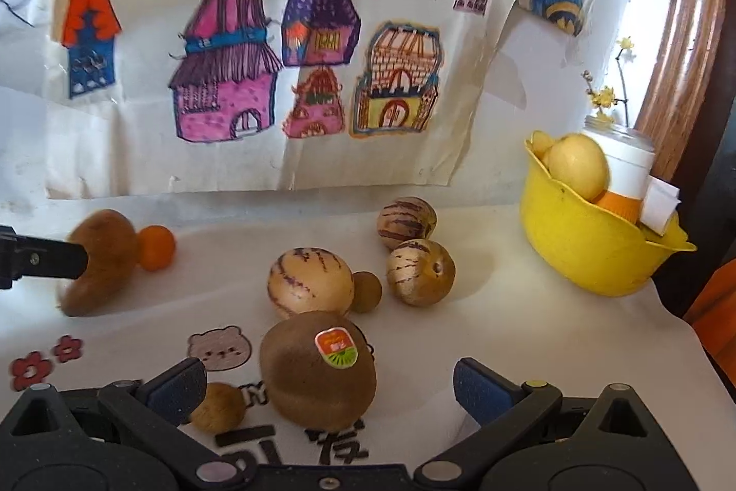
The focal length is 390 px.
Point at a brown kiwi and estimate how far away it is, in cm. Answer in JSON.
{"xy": [318, 372], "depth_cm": 16.9}
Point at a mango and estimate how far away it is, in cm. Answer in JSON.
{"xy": [102, 264], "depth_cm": 20.4}
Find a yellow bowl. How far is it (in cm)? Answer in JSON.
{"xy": [577, 244], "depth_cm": 28.9}
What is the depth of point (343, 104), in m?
0.276
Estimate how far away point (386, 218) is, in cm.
30.5
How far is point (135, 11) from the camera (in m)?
0.181
